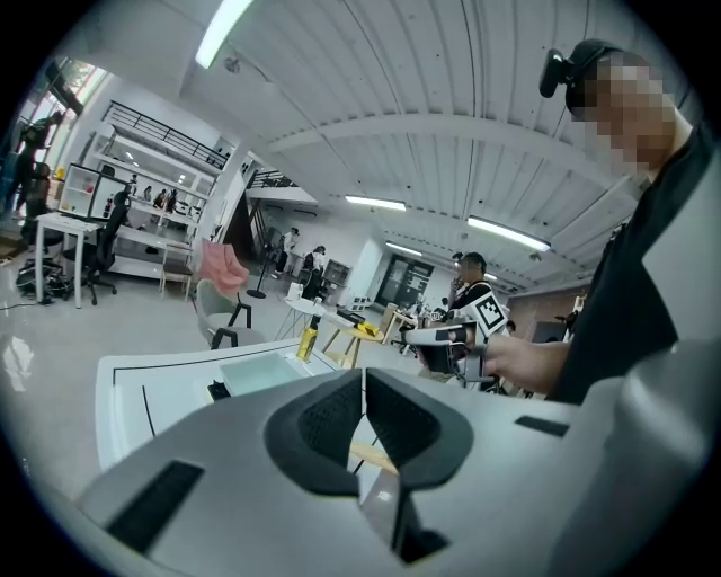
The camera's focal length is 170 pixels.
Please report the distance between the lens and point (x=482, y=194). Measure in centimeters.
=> approximately 191.1 cm
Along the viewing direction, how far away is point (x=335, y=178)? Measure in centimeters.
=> approximately 316.2 cm
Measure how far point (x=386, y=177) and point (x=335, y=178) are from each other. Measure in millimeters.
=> approximately 1206 mm
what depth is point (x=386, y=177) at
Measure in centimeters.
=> approximately 258.1 cm
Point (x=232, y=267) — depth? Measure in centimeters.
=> approximately 230.1 cm
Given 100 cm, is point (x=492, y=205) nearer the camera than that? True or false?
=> false
